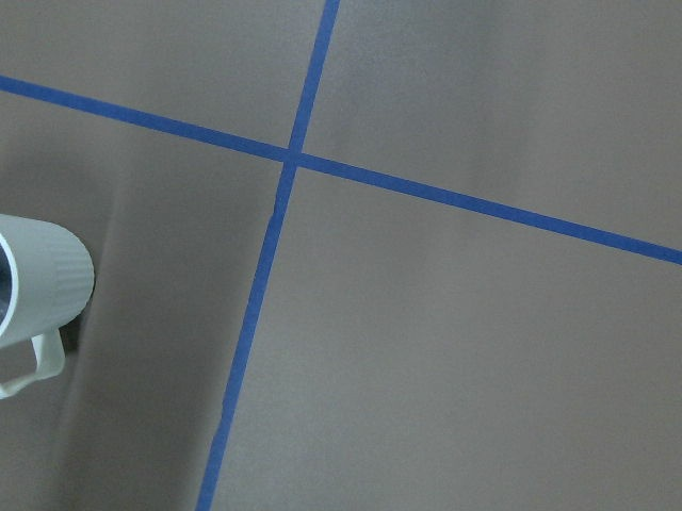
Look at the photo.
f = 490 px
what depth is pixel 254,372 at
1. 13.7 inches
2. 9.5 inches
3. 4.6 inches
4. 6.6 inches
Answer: 1.
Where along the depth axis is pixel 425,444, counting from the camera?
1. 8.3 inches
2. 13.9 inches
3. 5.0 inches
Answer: 2.
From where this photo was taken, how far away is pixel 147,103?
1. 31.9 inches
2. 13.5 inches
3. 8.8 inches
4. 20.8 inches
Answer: 2.
